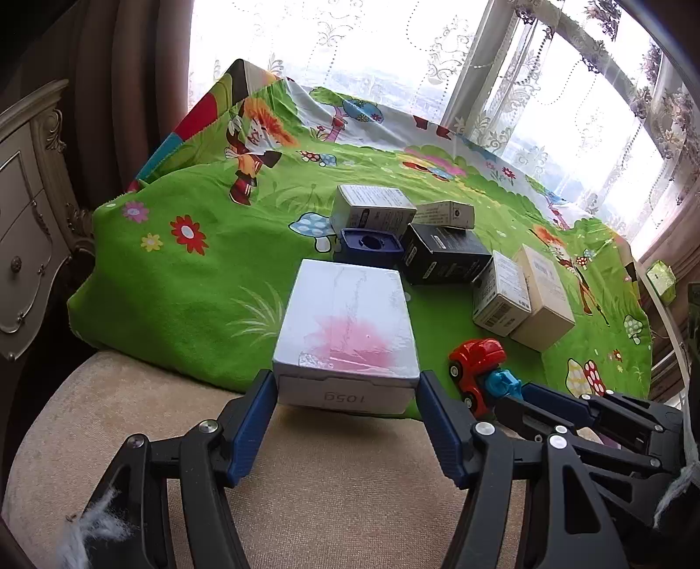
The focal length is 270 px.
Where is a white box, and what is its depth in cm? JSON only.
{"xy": [346, 344], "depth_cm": 12.1}
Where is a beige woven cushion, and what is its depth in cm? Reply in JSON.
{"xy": [339, 490], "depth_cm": 9.3}
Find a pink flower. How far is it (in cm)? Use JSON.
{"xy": [132, 210], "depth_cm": 14.8}
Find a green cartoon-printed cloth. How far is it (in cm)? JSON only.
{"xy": [188, 287], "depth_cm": 15.6}
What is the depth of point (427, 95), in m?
0.49
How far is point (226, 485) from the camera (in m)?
0.06
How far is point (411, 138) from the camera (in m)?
0.52
